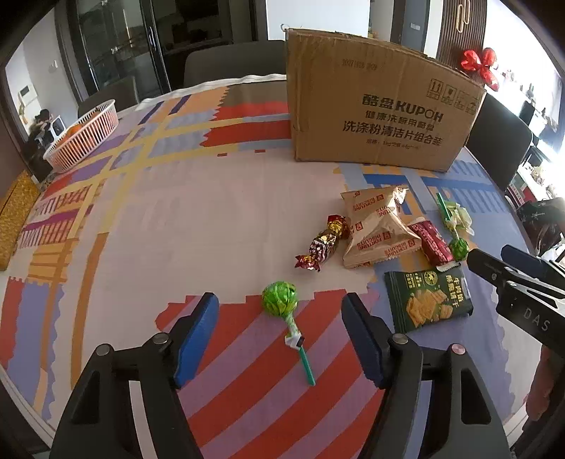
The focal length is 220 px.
If I'm looking through this camera, how far away is the spot at pixel (333, 406)? Tell me briefly. 11.4 cm.
I wonder if the spot at pixel (418, 300) is further away from the camera than the spot at pixel (441, 171). (yes/no) No
Work out how much farther the spot at pixel (160, 167) lies from the camera than the spot at pixel (370, 351) does. Tell me briefly. 19.0 cm, approximately.
What is the depth value of the spot at pixel (235, 280)? Tell me briefly. About 17.0 cm from the camera.
